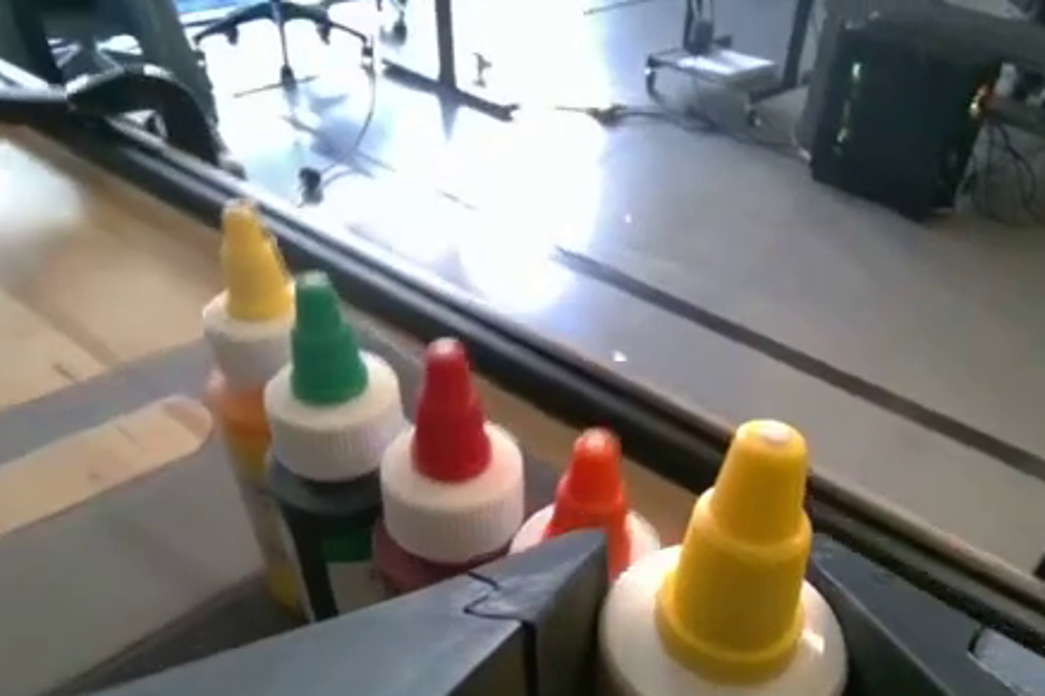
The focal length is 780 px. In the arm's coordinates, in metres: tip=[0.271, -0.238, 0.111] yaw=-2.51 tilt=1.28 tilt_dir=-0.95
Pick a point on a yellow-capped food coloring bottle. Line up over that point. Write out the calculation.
Yellow-capped food coloring bottle: at (735, 625)
Going straight down, the gripper lands: below the picture
Error right in the picture ≈ -0.002 m
Error up in the picture ≈ -0.027 m (as if seen from straight overhead; perspective puts the point's pixel above the landing spot)
Picture right, in the arm's axes = (cos(yaw), sin(yaw)) = (cos(-2.51), sin(-2.51)) = (-0.807, -0.590)
Picture up, in the arm's axes = (-sin(yaw), cos(yaw)) = (0.590, -0.807)
Move = error right × picture right + error up × picture up = -0.002 × (-0.807, -0.590) + (-0.027) × (0.590, -0.807) = (-0.014, 0.023) m
Target = tip + move = (0.271, -0.238) + (-0.014, 0.023) = (0.257, -0.215) m
Length of the move = √((-0.014)² + 0.023²) = 0.027 m
Already lined up (within 0.02 m)? 0.027 ≥ 0.02, so no
